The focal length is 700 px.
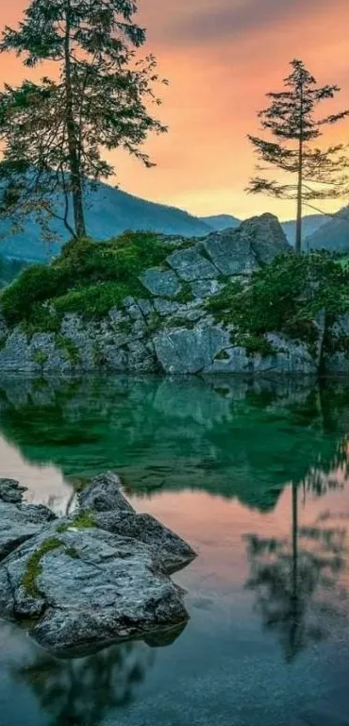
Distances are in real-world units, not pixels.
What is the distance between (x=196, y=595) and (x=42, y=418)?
12869mm

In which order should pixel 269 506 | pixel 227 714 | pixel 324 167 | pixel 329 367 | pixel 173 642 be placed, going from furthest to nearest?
pixel 324 167 > pixel 329 367 > pixel 269 506 > pixel 173 642 > pixel 227 714

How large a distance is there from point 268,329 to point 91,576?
23632 millimetres

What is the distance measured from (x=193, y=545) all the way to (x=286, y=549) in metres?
1.31

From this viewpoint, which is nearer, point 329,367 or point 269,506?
point 269,506

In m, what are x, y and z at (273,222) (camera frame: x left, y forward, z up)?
(-5.49, 38.97, 7.83)

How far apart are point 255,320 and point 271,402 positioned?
874 cm

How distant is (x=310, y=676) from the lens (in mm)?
6525

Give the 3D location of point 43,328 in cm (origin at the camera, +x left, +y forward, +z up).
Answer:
(631, 3386, 169)

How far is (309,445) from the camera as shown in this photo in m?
16.3

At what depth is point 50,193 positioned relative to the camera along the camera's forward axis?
126 feet

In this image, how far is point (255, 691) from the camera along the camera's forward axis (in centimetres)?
629

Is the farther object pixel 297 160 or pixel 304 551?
pixel 297 160

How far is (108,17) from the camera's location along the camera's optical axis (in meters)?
36.7

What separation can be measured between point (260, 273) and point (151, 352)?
22.3ft

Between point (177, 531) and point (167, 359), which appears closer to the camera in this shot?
point (177, 531)

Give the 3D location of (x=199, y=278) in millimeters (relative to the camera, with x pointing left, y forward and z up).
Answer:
(-1259, 35252, 4227)

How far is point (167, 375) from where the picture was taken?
30771mm

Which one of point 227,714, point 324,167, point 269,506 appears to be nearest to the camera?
point 227,714

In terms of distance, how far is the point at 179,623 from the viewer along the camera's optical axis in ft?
25.1

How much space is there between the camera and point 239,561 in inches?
367

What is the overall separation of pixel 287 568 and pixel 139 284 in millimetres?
26861

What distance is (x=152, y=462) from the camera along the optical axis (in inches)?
594
